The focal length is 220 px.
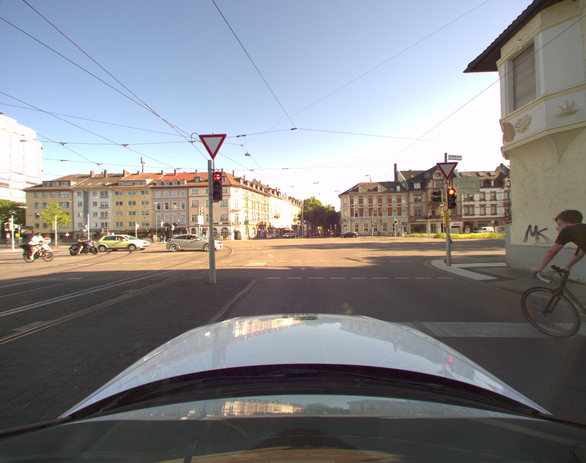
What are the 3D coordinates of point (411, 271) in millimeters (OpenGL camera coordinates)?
(4226, -1492, -8093)

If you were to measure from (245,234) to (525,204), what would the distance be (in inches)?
2317

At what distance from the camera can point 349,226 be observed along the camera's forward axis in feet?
189

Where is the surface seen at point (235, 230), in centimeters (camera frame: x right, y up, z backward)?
(-1660, -15, -5888)

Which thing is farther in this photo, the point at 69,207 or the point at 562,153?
the point at 69,207

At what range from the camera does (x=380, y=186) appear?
189 ft

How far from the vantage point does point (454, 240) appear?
2440 centimetres

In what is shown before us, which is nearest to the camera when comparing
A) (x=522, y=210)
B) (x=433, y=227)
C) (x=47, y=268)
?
(x=522, y=210)

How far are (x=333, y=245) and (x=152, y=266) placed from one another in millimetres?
15504

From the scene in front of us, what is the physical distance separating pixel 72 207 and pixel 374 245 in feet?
255

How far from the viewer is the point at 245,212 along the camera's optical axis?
6133cm

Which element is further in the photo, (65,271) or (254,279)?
(65,271)

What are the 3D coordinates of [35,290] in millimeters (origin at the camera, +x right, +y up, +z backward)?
(-6874, -1566, -5770)

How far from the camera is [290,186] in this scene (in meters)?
19.9

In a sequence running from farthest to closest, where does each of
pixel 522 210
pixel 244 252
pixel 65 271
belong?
pixel 244 252 → pixel 65 271 → pixel 522 210

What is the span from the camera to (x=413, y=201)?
57.3 m

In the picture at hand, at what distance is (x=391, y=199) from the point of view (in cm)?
5735

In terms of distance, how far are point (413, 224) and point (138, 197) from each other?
249ft

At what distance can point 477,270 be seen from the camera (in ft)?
25.5

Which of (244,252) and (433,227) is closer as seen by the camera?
(244,252)

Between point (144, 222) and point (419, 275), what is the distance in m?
68.0

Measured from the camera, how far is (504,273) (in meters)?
6.98

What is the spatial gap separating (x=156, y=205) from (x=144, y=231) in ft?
24.0
